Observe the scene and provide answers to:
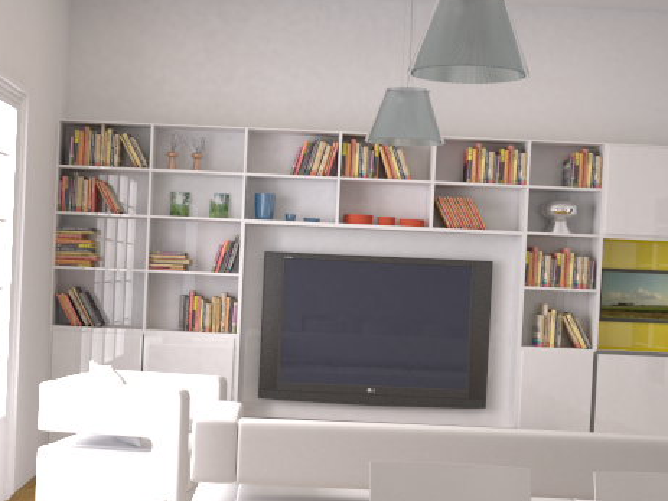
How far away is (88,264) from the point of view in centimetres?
908

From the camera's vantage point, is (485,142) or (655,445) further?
(485,142)

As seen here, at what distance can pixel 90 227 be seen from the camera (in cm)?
931

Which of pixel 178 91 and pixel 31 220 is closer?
pixel 31 220

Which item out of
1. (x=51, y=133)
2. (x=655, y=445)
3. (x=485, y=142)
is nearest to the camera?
(x=655, y=445)

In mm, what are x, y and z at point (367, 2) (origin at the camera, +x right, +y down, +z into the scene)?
(239, -1820, 9504)

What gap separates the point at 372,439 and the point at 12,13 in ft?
12.0

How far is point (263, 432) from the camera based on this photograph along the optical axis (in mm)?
5236

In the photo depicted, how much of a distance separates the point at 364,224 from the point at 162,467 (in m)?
3.08

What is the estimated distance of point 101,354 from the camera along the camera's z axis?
900 cm

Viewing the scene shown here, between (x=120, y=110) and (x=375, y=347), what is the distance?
8.39 ft

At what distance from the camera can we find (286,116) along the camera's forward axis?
9465 mm

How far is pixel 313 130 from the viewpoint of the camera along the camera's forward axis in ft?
29.9

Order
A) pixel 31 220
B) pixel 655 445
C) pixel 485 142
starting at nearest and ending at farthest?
1. pixel 655 445
2. pixel 31 220
3. pixel 485 142

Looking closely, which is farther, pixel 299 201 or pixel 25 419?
pixel 299 201

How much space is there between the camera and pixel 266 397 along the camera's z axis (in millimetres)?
9261

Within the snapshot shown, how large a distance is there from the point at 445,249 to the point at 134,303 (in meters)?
2.30

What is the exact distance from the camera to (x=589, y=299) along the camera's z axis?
9382mm

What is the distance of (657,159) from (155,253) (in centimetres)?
362

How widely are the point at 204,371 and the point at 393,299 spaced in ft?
4.81

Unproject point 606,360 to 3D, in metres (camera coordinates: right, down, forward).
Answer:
(1.93, 0.78, 9.13)

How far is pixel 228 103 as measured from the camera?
9.45 meters

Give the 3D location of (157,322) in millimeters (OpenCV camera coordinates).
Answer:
(-1291, 529, 9318)
